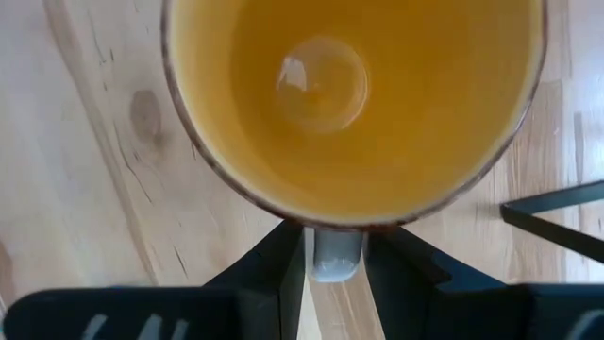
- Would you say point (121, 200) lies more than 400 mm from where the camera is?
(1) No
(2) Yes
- (1) No
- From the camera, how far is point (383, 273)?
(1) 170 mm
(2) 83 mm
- (2) 83 mm
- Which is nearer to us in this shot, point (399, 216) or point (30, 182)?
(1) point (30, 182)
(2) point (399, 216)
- (2) point (399, 216)
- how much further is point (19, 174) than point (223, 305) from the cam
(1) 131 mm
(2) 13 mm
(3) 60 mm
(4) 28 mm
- (1) 131 mm
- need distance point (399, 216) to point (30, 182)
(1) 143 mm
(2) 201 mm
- (2) 201 mm
